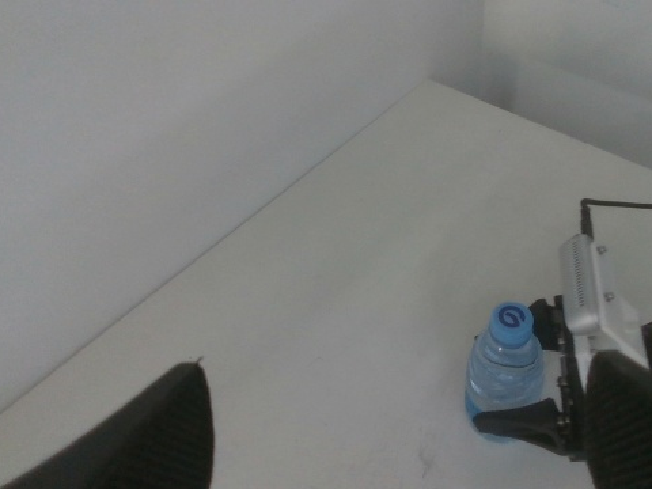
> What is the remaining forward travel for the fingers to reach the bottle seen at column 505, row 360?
Estimated 31.3 centimeters.
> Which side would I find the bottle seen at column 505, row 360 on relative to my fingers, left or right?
For the bottle seen at column 505, row 360, it's right.
